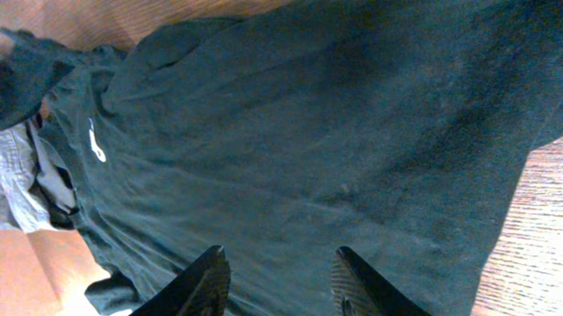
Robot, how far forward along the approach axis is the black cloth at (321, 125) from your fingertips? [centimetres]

8.3 cm.

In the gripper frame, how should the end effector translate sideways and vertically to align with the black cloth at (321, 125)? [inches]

Right by 0.9 in; up by 0.8 in.

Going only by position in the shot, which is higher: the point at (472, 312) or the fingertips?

The fingertips.

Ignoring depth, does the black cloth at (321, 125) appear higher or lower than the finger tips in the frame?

Higher.

